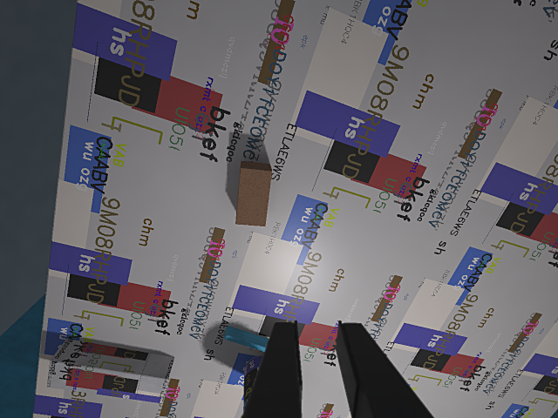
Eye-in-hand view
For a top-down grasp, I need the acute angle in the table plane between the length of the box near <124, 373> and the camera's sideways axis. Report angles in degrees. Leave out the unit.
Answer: 19
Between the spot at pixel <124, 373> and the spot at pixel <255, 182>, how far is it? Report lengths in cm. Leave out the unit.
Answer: 29
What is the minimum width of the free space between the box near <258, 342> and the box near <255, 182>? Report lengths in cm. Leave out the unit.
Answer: 16
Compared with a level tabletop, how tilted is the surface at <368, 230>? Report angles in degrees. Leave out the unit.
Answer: 0
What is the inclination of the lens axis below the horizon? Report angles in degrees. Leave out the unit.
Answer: 69
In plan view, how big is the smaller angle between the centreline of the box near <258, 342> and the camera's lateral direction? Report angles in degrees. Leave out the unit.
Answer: 27
